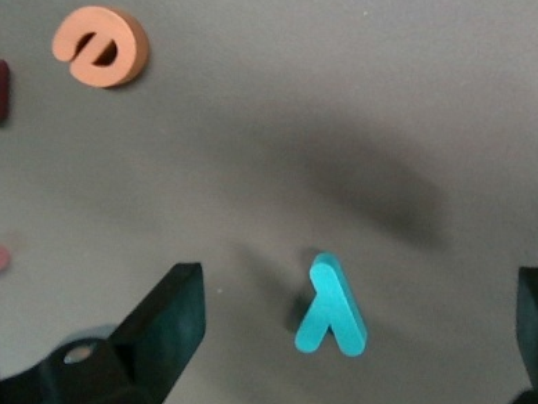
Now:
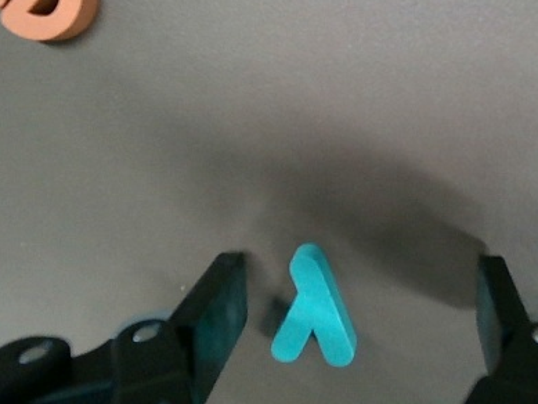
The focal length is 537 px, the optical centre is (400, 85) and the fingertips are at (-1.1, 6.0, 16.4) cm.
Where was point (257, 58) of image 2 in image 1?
[280, 98]
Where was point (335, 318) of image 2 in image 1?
[348, 315]
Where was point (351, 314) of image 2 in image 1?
[362, 311]
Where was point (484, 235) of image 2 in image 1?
[476, 243]
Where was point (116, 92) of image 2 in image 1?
[163, 126]
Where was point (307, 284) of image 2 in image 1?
[324, 286]
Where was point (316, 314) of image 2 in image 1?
[332, 312]
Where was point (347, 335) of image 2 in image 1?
[359, 329]
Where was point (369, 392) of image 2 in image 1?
[380, 376]
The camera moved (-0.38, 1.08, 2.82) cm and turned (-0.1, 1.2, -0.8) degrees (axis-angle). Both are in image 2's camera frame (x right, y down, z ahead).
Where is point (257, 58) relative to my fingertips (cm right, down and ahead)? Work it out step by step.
Match in image 1: (280, 98)
Lens distortion: small
Corrected for the turn = (280, 98) rotated by (0.1, -1.2, 0.8) degrees = (268, 95)
Disparity in y = 95 - 58 = 37 px
Pixels from centre = 95 - 85 = 10 px
Depth = (focal length * move down - pixels from centre * move ahead) / disparity = (537 * 1.08 - 10 * 2.82) / 37 = (579.96 - 28.2) / 37 = 551.76 / 37 = 14.9 cm
Right of the camera = (x - centre x) * depth / focal length = (257 - 400) * 14.9 / 537 = -4.0 cm
Down from the camera = (y - centre y) * depth / focal length = (58 - 85) * 14.9 / 537 = -0.7 cm
From the fingertips = (right, down, depth) - fingertips = (-4.0, -0.7, 14.9) - (-1.1, 6.0, 16.4) = (-2.9, -6.7, -1.5) cm
Between the fingers? no
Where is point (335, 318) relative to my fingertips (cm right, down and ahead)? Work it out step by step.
Match in image 1: (348, 315)
Lens distortion: small
Corrected for the turn = (348, 315) rotated by (0.1, -1.2, 0.8) degrees = (333, 314)
Disparity in y = 314 - 318 = -4 px, too small to triangulate
Depth by eye ~ 15.0 cm
Right of the camera = (x - centre x) * depth / focal length = (335 - 400) * 15.0 / 537 = -1.8 cm
Down from the camera = (y - centre y) * depth / focal length = (318 - 85) * 15.0 / 537 = 6.5 cm
From the fingertips = (right, down, depth) - fingertips = (-1.8, 6.5, 15.0) - (-1.1, 6.0, 16.4) = (-0.7, 0.5, -1.4) cm
Between the fingers? yes
